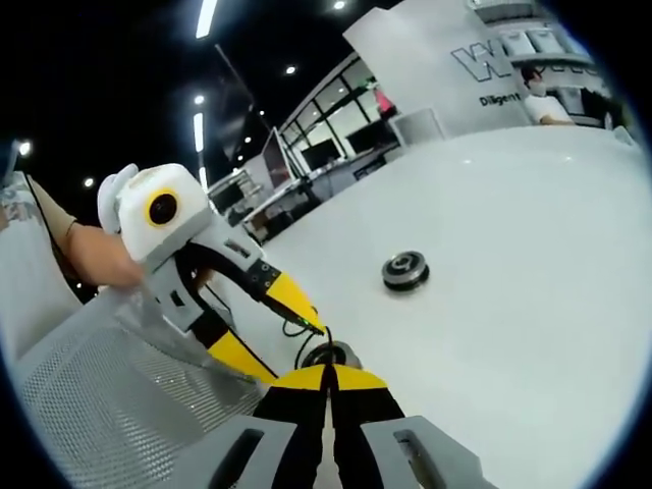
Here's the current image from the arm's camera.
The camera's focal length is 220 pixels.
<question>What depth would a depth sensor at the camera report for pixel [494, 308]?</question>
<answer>About 11.5 cm from the camera.</answer>
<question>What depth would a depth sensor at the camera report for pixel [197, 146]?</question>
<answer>About 286.0 cm from the camera.</answer>
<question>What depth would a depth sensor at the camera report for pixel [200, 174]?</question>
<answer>About 387.4 cm from the camera.</answer>
